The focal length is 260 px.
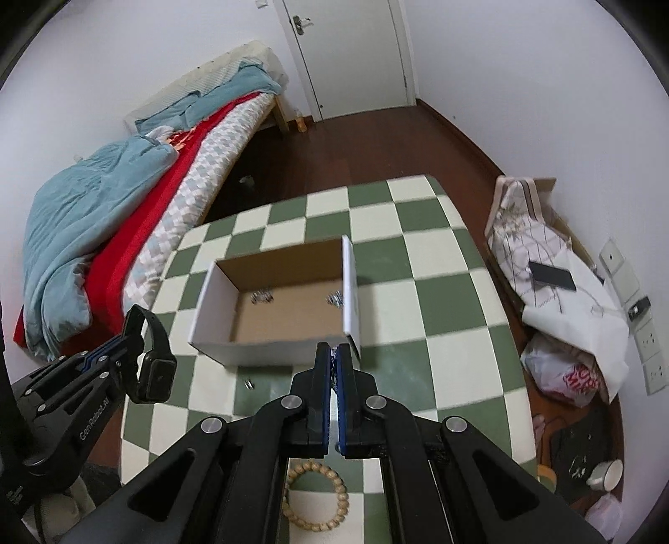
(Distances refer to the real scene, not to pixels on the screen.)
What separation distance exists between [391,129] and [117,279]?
1.775 m

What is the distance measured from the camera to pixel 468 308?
267mm

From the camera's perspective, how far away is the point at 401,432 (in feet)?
0.201

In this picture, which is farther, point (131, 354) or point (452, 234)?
point (452, 234)

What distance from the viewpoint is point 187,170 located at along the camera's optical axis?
711mm

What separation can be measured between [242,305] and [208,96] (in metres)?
1.958

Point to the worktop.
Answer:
[439,293]

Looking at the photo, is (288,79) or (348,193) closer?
(348,193)

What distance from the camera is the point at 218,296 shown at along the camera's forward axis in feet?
1.009

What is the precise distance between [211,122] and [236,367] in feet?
4.377

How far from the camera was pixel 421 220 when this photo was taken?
362 millimetres

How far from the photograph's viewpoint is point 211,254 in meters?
0.435

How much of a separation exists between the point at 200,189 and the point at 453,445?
2.685 ft

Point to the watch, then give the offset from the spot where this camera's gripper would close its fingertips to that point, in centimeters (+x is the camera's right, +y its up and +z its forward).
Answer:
(153, 370), offset (-12.4, -2.2, 0.9)

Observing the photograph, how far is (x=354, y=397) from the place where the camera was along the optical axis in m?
0.079

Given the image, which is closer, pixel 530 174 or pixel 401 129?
pixel 530 174

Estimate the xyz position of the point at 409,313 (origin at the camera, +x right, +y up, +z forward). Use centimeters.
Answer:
(8.7, -3.3, 28.3)

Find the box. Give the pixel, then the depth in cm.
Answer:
[268, 349], 23.9 cm

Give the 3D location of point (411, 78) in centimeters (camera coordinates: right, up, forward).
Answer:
(65.4, 171.6, 156.5)

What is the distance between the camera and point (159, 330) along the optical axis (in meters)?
0.146
